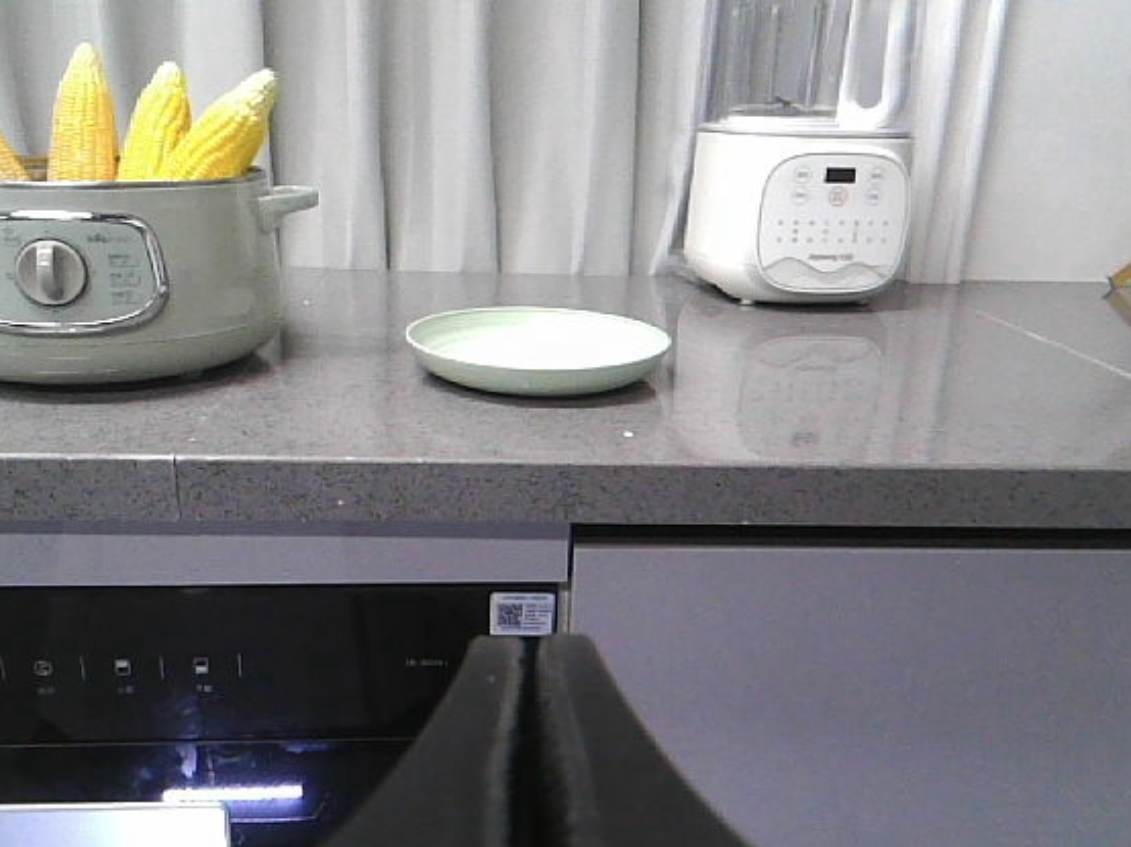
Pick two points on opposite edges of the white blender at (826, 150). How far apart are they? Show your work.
True size ≈ 20.5 cm
Opposite edges: (697, 147), (909, 153)
Apparent size = √((909 - 697)² + (153 - 147)²) = 212 px
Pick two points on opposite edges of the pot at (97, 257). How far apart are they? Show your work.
True size ≈ 12.4 cm
Opposite edges: (96, 383), (99, 183)
Apparent size = √((99 - 96)² + (383 - 183)²) = 200 px
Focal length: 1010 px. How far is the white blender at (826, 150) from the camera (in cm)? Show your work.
Depth = focal length × true size / apparent size = 1010 × 20.5 / 212 = 97.7 cm
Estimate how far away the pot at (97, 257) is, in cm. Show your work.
Depth = focal length × true size / apparent size = 1010 × 12.4 / 200 = 62.6 cm
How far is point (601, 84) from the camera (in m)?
1.094
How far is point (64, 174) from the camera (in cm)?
75.2
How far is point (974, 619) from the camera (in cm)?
64.2
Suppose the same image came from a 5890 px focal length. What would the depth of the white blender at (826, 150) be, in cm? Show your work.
Depth = focal length × true size / apparent size = 5890 × 20.5 / 212 = 569.6 cm
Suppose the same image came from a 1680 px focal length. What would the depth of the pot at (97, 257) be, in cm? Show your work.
Depth = focal length × true size / apparent size = 1680 × 12.4 / 200 = 104.2 cm
